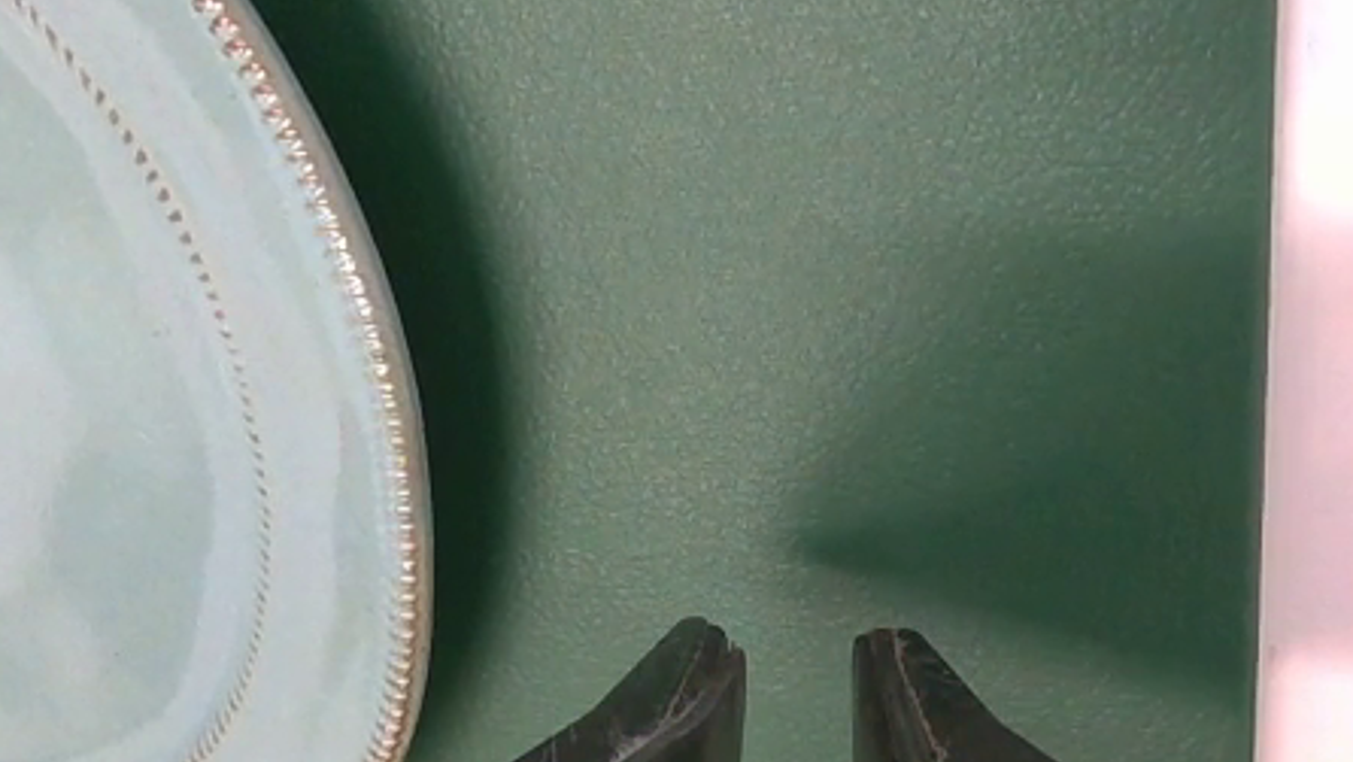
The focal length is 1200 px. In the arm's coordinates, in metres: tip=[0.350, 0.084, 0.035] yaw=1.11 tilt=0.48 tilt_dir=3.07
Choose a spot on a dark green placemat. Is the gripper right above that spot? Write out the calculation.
Dark green placemat: pixel (799, 132)
Where the gripper would land: (826, 566)
Error right in the picture ≈ -0.004 m
Error up in the picture ≈ 0.058 m
Picture right, in the arm's axes = (cos(yaw), sin(yaw)) = (cos(1.11), sin(1.11)) = (0.445, 0.896)
Picture up, in the arm's axes = (-sin(yaw), cos(yaw)) = (-0.896, 0.445)
Move = error right × picture right + error up × picture up = -0.004 × (0.445, 0.896) + 0.058 × (-0.896, 0.445) = (-0.054, 0.022) m
Target = tip + move = (0.350, 0.084) + (-0.054, 0.022) = (0.296, 0.106) m
Length of the move = √((-0.054)² + 0.022²) = 0.058 m
Lined up (within 0.02 m)? 0.058 ≥ 0.02, so no
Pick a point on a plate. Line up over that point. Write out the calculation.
Plate: pixel (144, 532)
Where the gripper would land: (826, 566)
Error right in the picture ≈ -0.108 m
Error up in the picture ≈ -0.005 m (as if seen from straight overhead; perspective puts the point's pixel above the landing spot)
Picture right, in the arm's axes = (cos(yaw), sin(yaw)) = (cos(1.11), sin(1.11)) = (0.445, 0.896)
Picture up, in the arm's axes = (-sin(yaw), cos(yaw)) = (-0.896, 0.445)
Move = error right × picture right + error up × picture up = -0.108 × (0.445, 0.896) + (-0.005) × (-0.896, 0.445) = (-0.044, -0.099) m
Target = tip + move = (0.350, 0.084) + (-0.044, -0.099) = (0.306, -0.015) m
Length of the move = √((-0.044)² + (-0.099)²) = 0.108 m
Already lined up (within 0.02 m)? 0.108 ≥ 0.02, so no
